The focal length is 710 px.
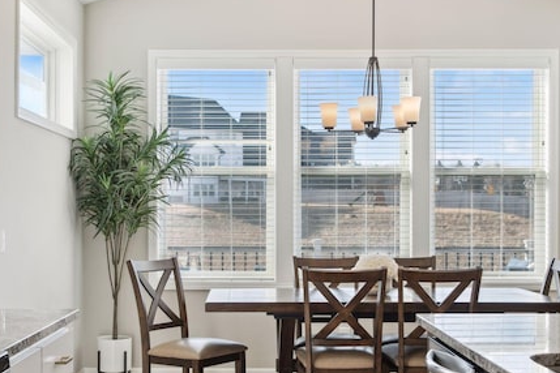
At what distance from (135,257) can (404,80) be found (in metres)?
2.45

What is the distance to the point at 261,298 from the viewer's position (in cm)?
414

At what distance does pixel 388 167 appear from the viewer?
551 cm

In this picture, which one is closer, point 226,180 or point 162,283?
point 162,283

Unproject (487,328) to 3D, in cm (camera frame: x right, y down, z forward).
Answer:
(60, 41, 208)

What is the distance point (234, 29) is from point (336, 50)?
2.58ft

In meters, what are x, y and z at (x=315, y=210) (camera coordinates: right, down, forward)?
(0.27, 0.19, 5.48)

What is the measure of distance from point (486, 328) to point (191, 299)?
3.53m

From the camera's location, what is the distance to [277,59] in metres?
5.45

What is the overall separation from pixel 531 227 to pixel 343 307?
234cm

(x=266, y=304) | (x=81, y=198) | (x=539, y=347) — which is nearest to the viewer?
(x=539, y=347)

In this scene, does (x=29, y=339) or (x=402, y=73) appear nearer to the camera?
(x=29, y=339)

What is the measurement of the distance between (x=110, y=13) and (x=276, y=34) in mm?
1264

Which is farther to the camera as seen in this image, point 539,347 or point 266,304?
point 266,304

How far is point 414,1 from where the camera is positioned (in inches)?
215

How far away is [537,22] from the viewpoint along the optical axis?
18.1 feet

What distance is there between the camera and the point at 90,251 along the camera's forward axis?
5296 mm

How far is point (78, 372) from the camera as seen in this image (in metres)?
5.10

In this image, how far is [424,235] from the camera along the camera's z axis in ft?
17.9

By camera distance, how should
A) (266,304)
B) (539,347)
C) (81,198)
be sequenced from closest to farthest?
(539,347)
(266,304)
(81,198)

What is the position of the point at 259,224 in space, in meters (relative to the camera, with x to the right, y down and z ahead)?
(-0.16, 0.30, 5.46)

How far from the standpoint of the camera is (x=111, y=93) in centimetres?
510

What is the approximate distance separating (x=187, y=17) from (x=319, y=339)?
9.11ft
